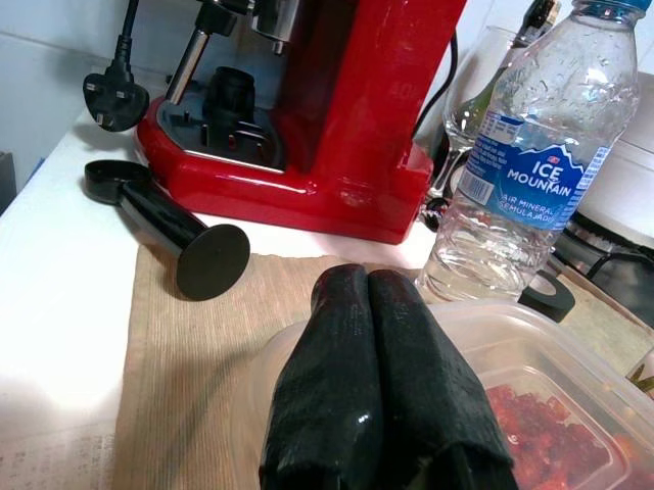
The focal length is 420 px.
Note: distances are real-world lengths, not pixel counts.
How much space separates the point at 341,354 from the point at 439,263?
20.6 cm

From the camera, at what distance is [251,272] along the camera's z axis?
27.5 cm

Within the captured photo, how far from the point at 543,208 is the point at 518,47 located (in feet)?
1.045

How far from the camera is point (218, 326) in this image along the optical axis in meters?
0.223

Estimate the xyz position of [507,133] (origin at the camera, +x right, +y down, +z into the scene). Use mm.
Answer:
(87, -57, 205)

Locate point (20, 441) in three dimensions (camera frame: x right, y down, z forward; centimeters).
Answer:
(-11.2, 7.0, 14.9)

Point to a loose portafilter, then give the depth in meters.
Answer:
(169, 226), 0.242 meters

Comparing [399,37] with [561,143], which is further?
[399,37]

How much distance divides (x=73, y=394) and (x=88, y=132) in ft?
0.949

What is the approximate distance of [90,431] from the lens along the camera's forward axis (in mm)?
158

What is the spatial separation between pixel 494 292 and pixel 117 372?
0.202 metres

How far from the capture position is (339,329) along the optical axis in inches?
2.68

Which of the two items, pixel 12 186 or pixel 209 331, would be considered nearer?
pixel 209 331

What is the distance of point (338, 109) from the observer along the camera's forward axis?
0.308m

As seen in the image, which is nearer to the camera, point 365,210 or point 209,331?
point 209,331

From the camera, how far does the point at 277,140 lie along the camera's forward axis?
39.7cm

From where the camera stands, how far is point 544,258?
23.4cm

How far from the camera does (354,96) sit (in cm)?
30.5
